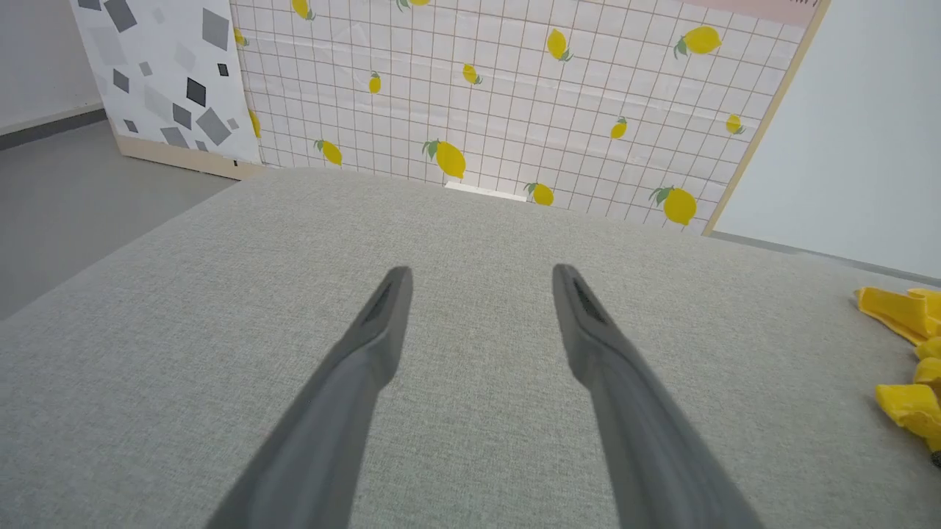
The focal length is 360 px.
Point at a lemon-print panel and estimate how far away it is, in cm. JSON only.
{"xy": [514, 96], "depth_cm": 81.7}
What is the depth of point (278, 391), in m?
0.191
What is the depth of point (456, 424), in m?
0.186
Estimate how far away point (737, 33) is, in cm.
67.1
